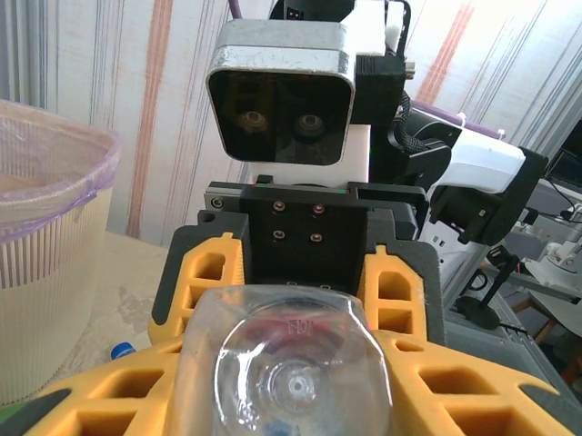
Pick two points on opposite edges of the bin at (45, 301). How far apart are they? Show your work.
Actual span ≈ 33.9 cm
Edge pixels: (60, 117), (60, 366)
Span in the image = 366 − 117 = 249 px
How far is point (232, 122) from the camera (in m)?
0.114
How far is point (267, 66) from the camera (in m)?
0.095
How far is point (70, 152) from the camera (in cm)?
49.7
